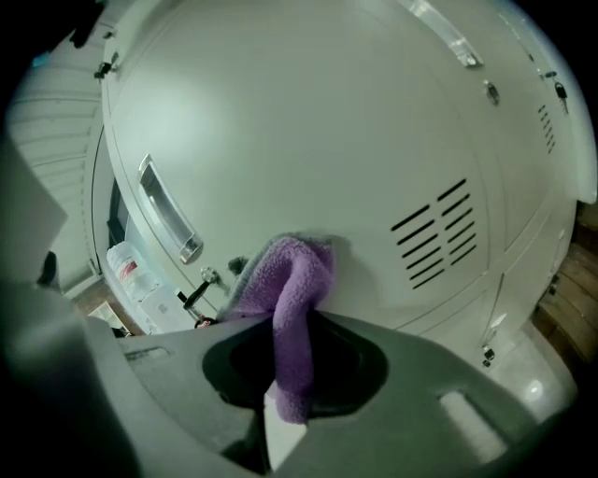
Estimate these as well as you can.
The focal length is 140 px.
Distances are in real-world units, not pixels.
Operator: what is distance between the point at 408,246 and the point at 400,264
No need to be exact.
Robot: Approx. 3 cm
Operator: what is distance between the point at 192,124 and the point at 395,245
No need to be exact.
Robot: Approx. 35 cm
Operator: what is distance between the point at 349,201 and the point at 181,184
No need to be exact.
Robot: Approx. 27 cm
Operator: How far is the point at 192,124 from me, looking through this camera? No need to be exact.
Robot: Approx. 15 cm
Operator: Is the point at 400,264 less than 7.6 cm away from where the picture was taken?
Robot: Nope
